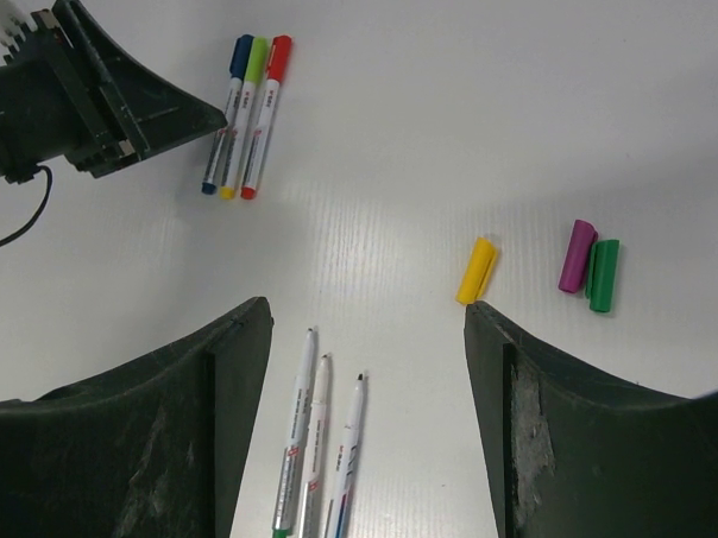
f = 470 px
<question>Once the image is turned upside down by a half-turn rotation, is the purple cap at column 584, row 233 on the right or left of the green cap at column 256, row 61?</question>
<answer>left</answer>
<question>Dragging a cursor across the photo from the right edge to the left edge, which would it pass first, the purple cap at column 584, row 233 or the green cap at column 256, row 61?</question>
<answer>the purple cap</answer>
